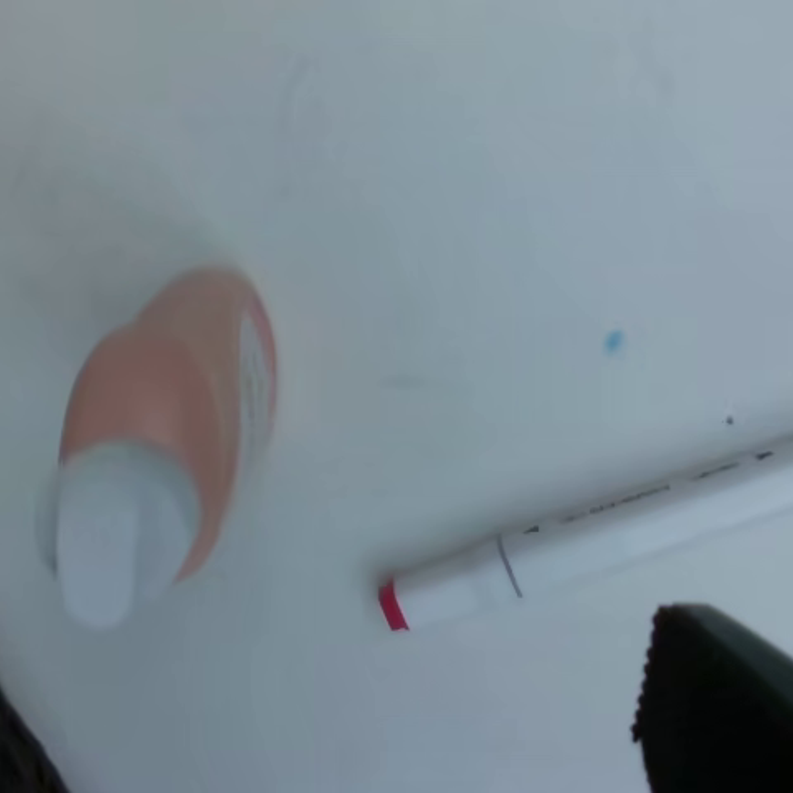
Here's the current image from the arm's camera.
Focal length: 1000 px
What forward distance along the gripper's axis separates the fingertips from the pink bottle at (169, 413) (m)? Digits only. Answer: 0.06
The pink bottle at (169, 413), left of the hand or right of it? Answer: left
